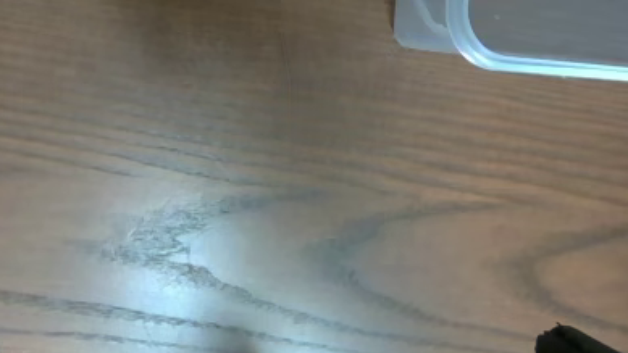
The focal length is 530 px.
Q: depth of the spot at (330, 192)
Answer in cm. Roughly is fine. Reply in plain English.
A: From the lens, the spot at (330, 192) is about 28 centimeters away.
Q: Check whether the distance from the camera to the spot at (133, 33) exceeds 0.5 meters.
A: No
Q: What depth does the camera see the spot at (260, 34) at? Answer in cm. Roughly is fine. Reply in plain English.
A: From where the picture was taken, the spot at (260, 34) is about 25 centimeters away.
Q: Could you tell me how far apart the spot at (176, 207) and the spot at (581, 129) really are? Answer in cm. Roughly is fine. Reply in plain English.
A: Between the spot at (176, 207) and the spot at (581, 129), the distance is 22 centimeters.
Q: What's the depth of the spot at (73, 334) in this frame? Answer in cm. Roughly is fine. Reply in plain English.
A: The estimated depth of the spot at (73, 334) from the camera is 27 centimeters.
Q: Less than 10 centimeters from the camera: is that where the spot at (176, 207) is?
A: No
